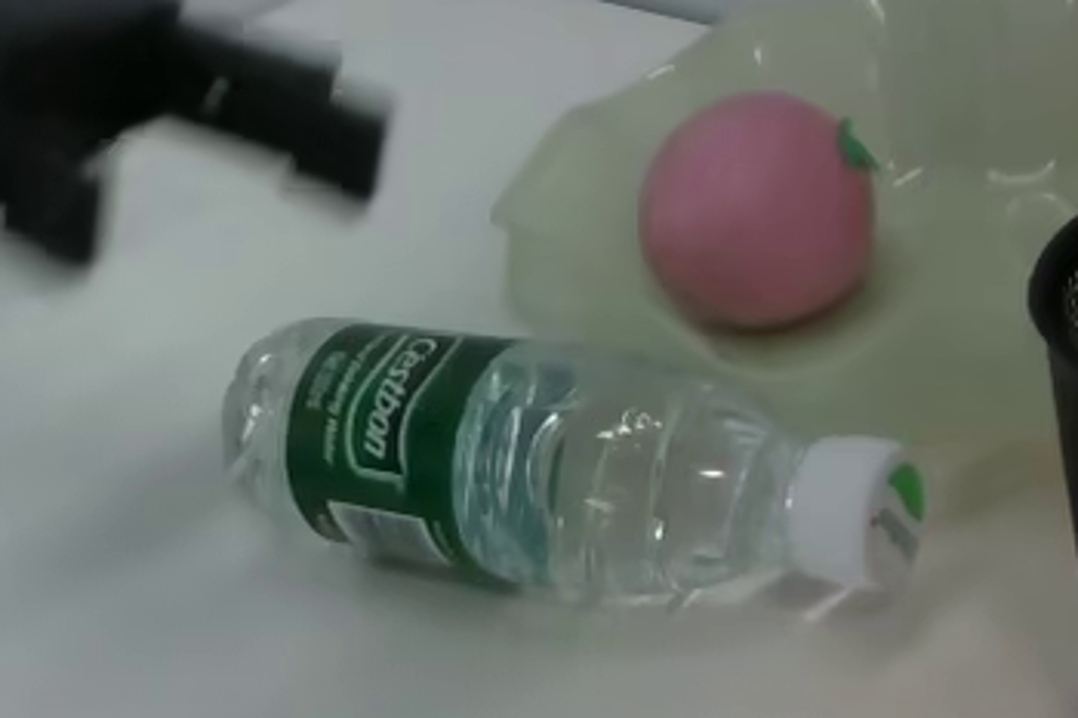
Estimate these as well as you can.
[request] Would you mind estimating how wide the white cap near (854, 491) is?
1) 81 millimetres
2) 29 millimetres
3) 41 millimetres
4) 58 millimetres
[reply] 2) 29 millimetres
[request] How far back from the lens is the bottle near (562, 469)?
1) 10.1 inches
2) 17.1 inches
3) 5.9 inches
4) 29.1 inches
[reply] 2) 17.1 inches
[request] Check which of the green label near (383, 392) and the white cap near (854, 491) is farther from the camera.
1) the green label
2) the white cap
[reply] 1) the green label
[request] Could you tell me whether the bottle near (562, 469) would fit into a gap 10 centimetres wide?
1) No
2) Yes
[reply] 2) Yes
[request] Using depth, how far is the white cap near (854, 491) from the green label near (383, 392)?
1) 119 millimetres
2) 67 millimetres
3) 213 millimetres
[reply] 1) 119 millimetres
